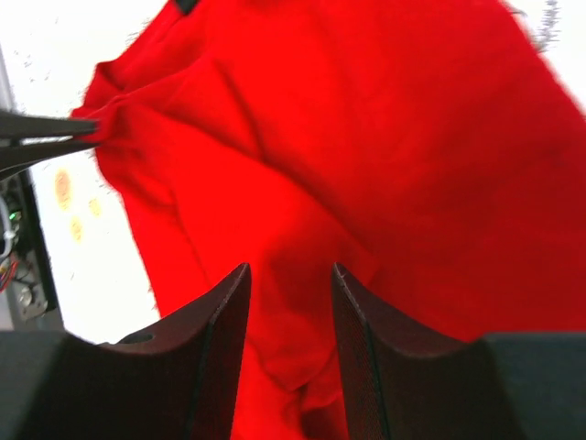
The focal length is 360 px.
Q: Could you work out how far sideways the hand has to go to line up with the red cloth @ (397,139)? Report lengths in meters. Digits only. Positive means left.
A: -0.042
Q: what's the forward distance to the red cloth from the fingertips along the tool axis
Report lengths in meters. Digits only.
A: 0.034
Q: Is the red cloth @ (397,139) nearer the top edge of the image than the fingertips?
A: yes
